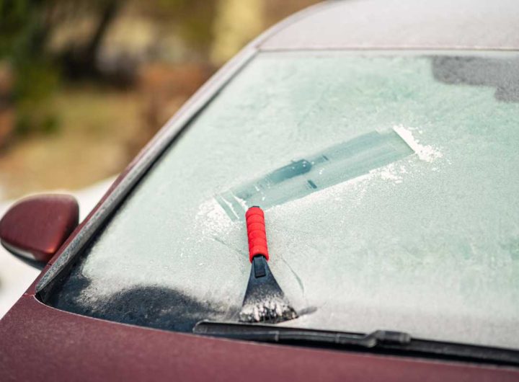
What's the actual width across the red scraper handle? In centimetres, please. Round it.

About 4 cm

Camera distance of the red scraper handle? In centimetres, please. Round it.

About 168 cm

